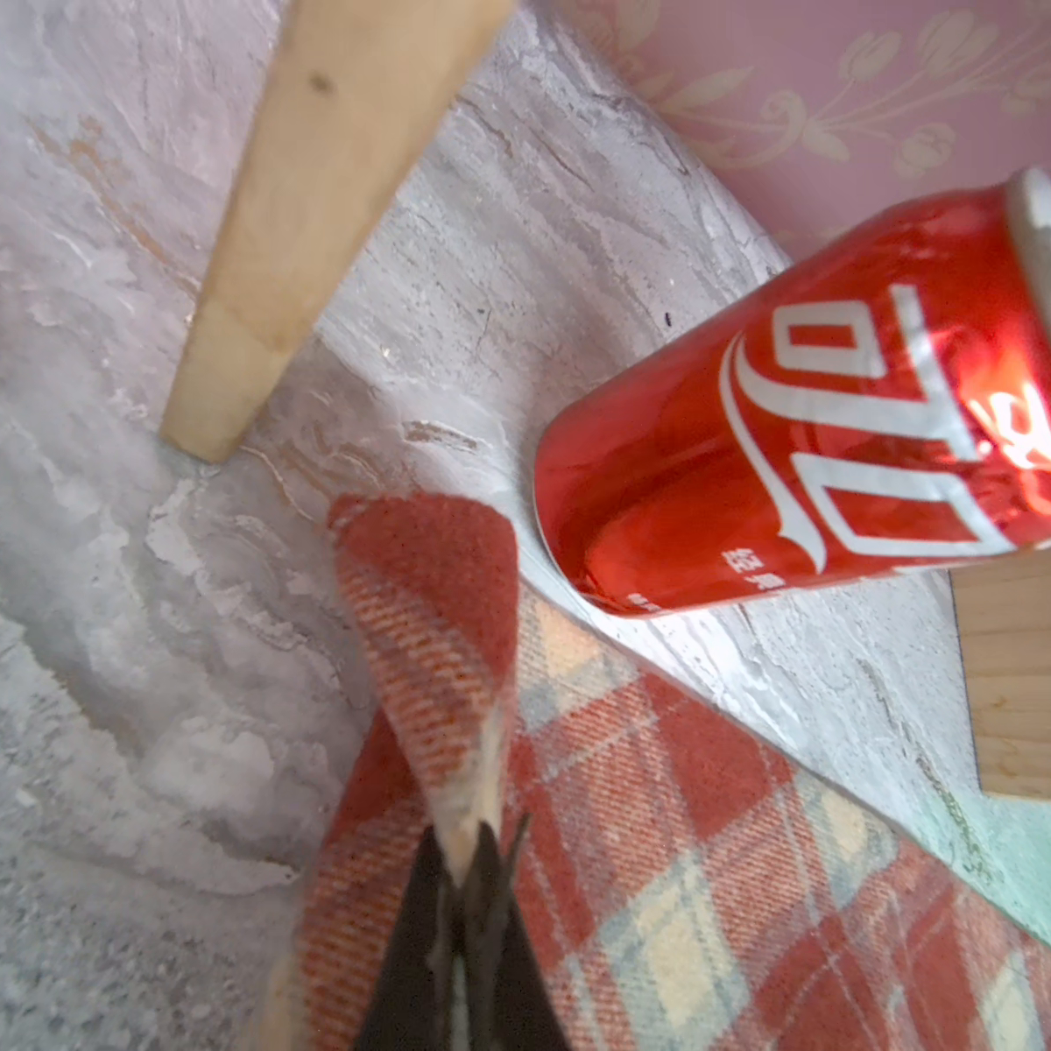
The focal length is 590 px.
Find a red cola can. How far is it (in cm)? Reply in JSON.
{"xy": [906, 413], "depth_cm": 9.5}
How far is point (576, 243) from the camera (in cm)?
22.1
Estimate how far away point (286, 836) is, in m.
0.121
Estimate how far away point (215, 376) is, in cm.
9.7
